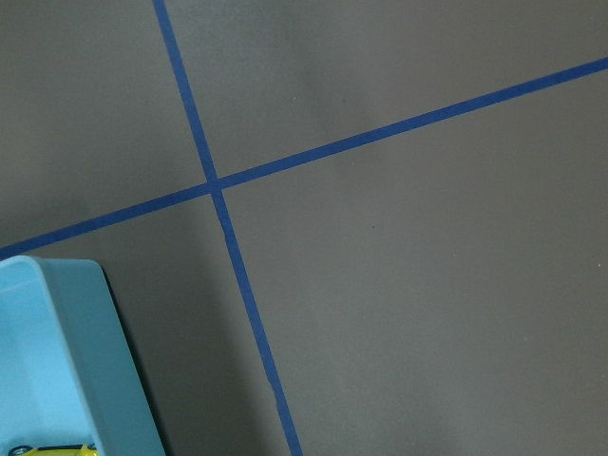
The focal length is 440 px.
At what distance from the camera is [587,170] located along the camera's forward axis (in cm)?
40.3

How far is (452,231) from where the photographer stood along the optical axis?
40.4 centimetres

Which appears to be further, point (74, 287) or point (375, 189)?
point (375, 189)

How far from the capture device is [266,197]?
0.40 m

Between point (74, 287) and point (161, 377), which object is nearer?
point (74, 287)

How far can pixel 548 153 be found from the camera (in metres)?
0.40

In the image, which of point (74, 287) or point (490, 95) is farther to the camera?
point (490, 95)

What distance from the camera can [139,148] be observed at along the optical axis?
1.317ft

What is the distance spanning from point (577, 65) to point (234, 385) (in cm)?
43.2

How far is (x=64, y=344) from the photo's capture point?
0.30 m

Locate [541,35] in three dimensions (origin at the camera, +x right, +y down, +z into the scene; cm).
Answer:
(21.9, -17.6, 40.1)

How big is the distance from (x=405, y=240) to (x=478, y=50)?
187 mm

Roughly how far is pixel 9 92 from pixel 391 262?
15.14 inches

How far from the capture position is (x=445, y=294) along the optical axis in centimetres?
40.4

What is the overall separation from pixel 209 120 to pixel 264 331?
0.657 feet

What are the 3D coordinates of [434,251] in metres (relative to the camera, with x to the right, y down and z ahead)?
(0.120, 0.023, 0.404)

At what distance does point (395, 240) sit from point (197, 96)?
0.739 ft

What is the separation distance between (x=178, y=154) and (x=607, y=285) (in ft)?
1.36

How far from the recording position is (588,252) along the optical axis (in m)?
0.40

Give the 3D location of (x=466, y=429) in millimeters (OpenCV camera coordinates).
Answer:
(151, 189, 405)

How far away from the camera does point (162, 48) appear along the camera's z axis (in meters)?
0.40
